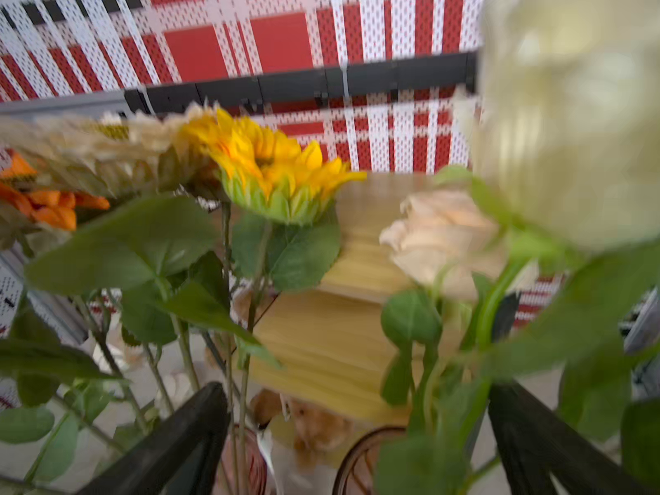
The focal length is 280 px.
> Let me know the depth of the spot at pixel 66,188.
~14.1 cm.
> How far apart, point to point, are the spot at pixel 36,222 and the spot at pixel 337,104?
~31.3 cm.
> So is the spot at pixel 36,222 further from the camera than 31 cm, would you say?
Nope.
> From the camera's point of view, is the spot at pixel 332,282 or the spot at pixel 337,104 farther away?
The spot at pixel 337,104.
> Work out whether the spot at pixel 380,433 or the spot at pixel 37,140 is the more distant one.
The spot at pixel 380,433.
